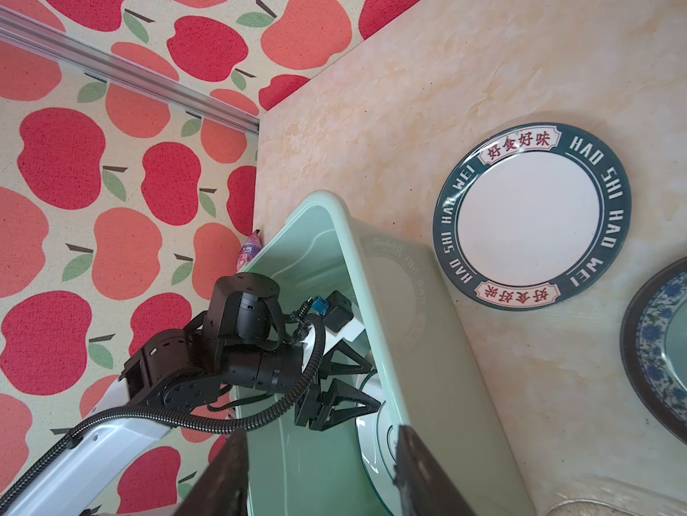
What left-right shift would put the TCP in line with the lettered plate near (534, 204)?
right by 8.9 inches
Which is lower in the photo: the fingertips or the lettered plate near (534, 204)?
the fingertips
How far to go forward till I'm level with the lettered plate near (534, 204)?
10.3 inches
